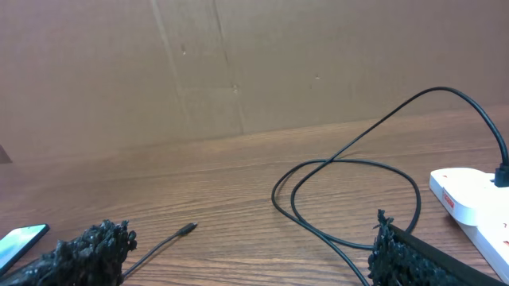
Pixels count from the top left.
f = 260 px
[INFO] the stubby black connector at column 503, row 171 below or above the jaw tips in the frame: above
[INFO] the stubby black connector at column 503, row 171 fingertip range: 31 cm
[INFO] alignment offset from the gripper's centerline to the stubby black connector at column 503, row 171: 26 cm to the right, 7 cm down
